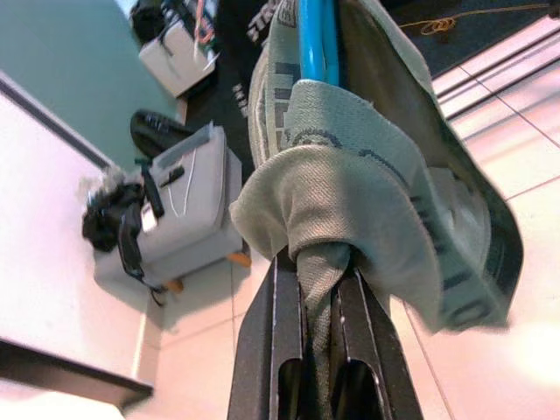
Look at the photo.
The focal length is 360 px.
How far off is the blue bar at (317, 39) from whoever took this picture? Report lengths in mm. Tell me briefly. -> Roughly 109 millimetres from the viewpoint.
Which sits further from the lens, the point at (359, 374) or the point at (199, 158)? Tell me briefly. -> I'd go with the point at (199, 158).
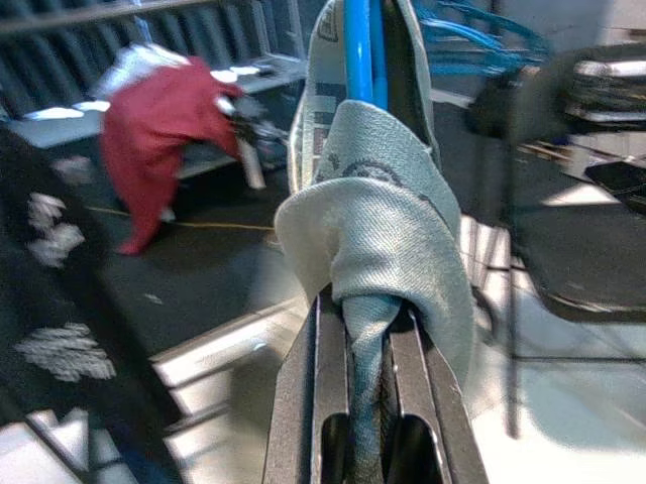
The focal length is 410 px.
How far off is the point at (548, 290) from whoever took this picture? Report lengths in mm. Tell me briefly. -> Roughly 754 millimetres from the viewpoint.
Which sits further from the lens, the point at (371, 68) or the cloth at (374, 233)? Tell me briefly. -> I'd go with the point at (371, 68).
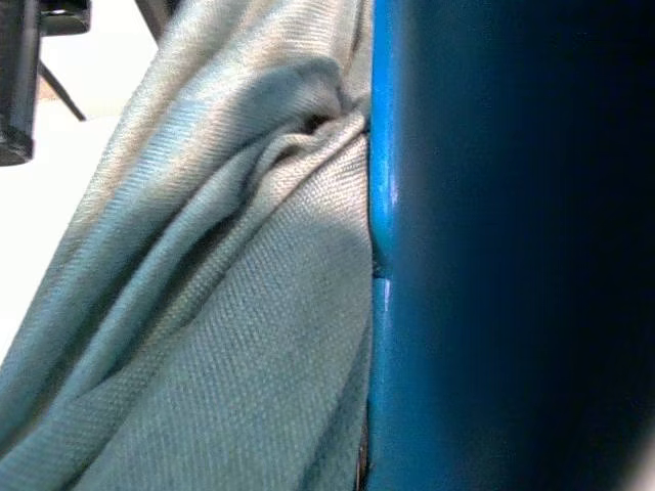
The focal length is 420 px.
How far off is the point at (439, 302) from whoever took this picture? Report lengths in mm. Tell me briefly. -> Roughly 78 millimetres from the viewpoint.
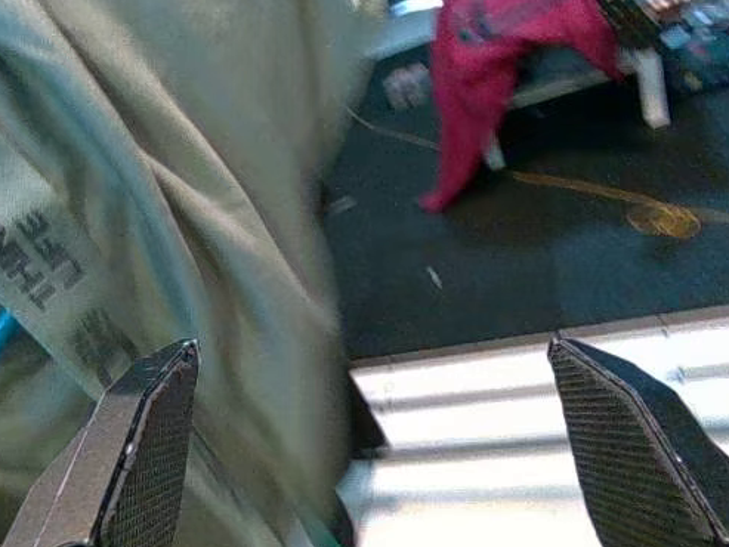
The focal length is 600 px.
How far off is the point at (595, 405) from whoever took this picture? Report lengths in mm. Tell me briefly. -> Roughly 102 millimetres from the viewpoint.
